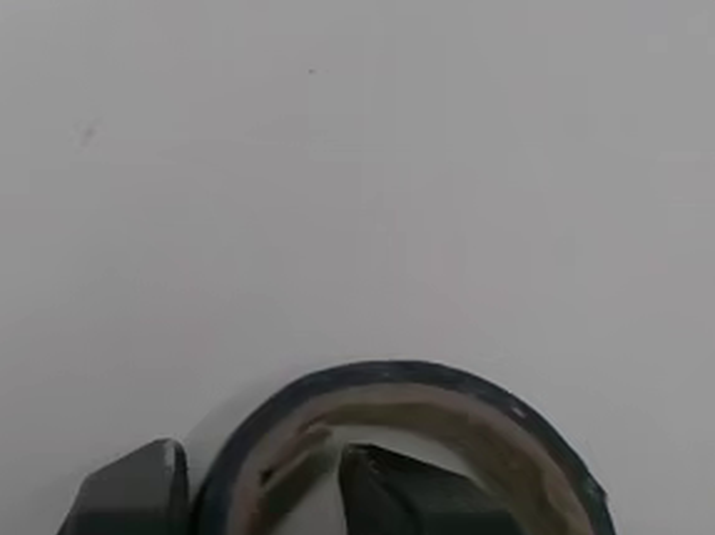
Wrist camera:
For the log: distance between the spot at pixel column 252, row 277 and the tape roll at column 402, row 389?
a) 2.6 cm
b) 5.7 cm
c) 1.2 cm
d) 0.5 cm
a) 2.6 cm
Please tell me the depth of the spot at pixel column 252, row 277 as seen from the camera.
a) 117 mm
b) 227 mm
a) 117 mm
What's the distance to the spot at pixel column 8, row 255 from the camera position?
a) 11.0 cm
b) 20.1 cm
a) 11.0 cm
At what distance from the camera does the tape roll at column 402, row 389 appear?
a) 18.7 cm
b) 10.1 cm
b) 10.1 cm
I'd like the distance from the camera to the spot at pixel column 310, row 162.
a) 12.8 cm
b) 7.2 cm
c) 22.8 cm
a) 12.8 cm
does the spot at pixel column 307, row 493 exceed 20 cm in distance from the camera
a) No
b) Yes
a) No
